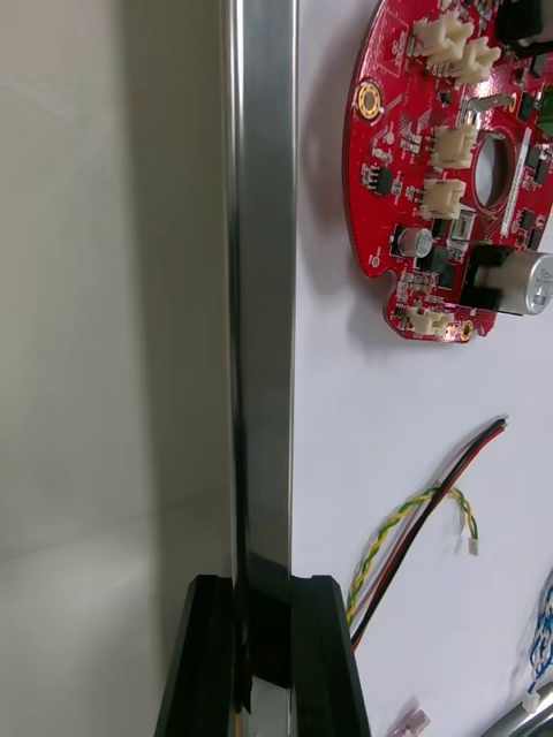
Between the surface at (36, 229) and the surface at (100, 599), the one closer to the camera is the surface at (36, 229).
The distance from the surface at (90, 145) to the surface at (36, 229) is 18 mm.
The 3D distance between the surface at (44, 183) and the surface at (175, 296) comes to 31 mm.
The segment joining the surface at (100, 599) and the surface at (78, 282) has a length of 73 mm.
